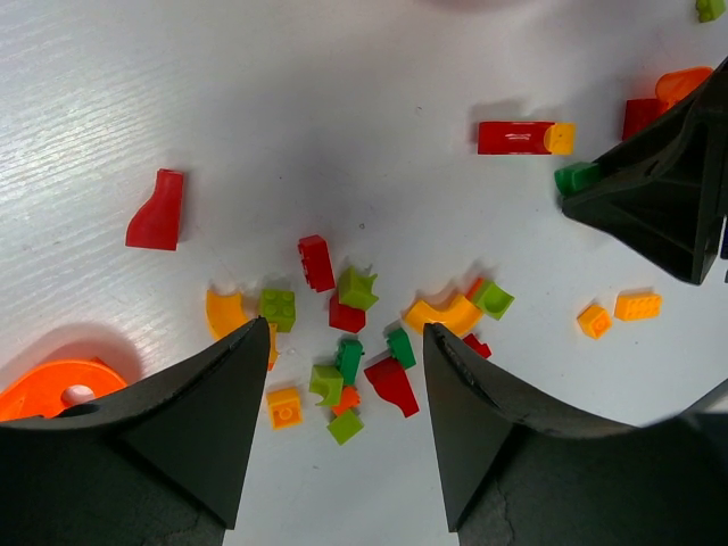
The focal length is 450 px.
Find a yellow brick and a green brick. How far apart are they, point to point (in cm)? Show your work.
Yellow brick: pixel (633, 306), depth ≈ 30.1 cm
Green brick: pixel (345, 427), depth ≈ 23.9 cm
Difference across the image ≈ 20.3 cm
Depth difference = 30.1 - 23.9 = 6.2 cm
Straight-line distance = √(difference across the image² + depth difference²) = √(20.3² + 6.2²) = 21.2 cm
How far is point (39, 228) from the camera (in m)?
0.178
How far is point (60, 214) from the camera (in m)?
0.179
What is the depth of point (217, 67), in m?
0.184
